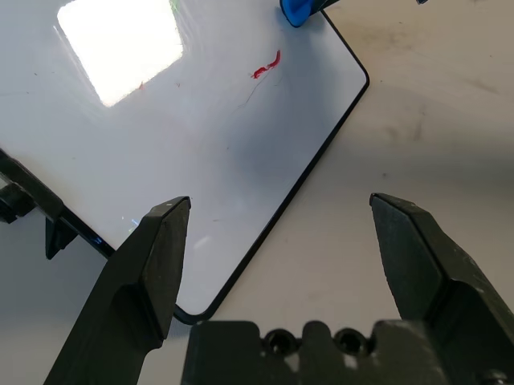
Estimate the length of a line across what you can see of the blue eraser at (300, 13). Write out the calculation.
Actual size ≈ 2.4 cm
Opposite edges: (283, 13), (310, 13)
Size in pixels = 310 − 283 = 27 px
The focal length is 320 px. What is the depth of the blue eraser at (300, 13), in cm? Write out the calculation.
Distance from the camera = focal length × actual size / size in pixels = 320 × 2.4 / 27 = 28.4 cm
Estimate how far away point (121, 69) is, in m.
0.193
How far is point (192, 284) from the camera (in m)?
0.183
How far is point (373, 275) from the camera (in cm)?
20.3
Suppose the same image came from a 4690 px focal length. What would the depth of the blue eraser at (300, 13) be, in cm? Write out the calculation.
Distance from the camera = focal length × actual size / size in pixels = 4690 × 2.4 / 27 = 416.9 cm
